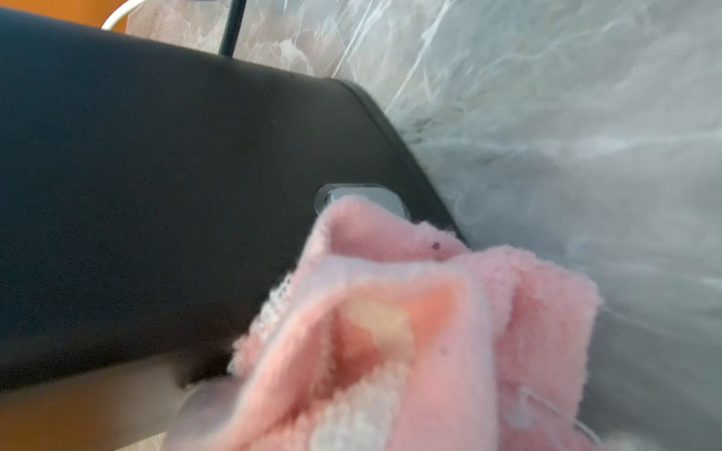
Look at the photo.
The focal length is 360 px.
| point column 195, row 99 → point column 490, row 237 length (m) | 0.104 |
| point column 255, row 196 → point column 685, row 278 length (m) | 0.108 |
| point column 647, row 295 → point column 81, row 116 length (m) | 0.147 |
